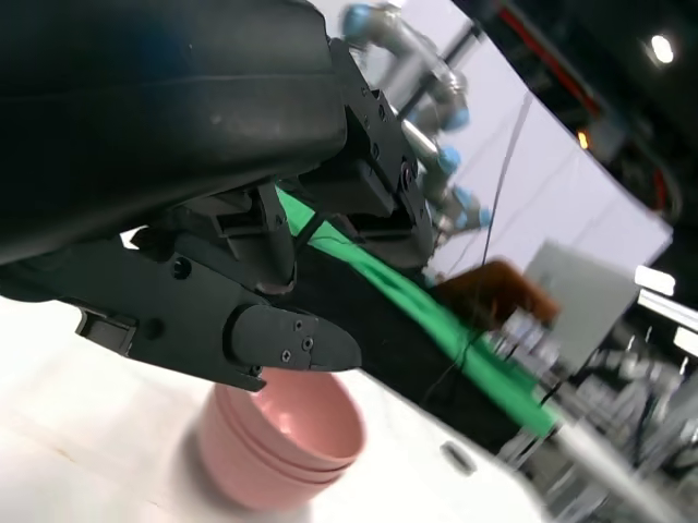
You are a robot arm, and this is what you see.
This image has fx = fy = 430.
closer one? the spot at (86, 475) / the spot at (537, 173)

The spot at (86, 475)

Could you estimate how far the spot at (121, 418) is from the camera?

About 11 inches

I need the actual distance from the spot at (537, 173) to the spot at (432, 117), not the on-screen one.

About 22 inches

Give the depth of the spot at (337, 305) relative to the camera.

About 35 inches

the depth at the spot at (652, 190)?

About 97 inches

